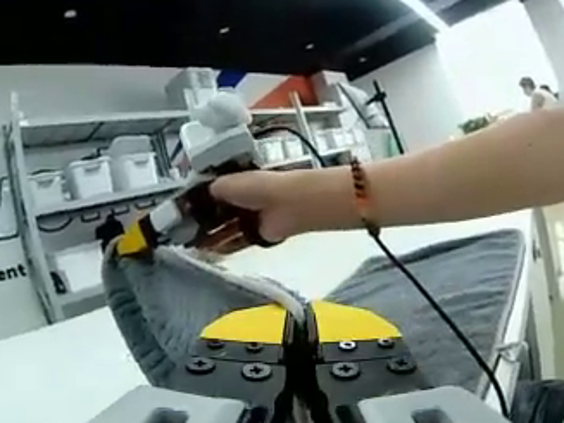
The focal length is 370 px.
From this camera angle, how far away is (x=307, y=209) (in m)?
0.31

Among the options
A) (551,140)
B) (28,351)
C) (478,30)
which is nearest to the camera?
(551,140)

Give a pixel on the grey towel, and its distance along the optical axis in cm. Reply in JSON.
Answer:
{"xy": [444, 290], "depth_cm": 46.4}

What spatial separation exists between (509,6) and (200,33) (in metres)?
4.58

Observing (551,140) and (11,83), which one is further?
(11,83)

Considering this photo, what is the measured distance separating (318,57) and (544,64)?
11.337 feet

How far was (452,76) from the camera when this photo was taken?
4845 mm

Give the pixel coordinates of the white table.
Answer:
[14,391]

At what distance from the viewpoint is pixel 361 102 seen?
2.27 m

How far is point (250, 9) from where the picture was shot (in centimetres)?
310.3

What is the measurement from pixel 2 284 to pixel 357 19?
461.4 centimetres

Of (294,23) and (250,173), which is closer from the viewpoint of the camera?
(250,173)

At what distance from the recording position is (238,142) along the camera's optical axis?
0.33m

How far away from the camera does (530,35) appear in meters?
4.05

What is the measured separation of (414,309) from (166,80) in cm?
366.1

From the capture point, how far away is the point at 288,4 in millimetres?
3221

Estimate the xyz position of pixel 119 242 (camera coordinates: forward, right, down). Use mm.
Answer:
(360, -170, 38)

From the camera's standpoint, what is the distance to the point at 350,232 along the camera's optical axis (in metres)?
1.23

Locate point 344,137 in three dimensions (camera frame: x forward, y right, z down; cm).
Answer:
(463.3, 80.8, -95.4)
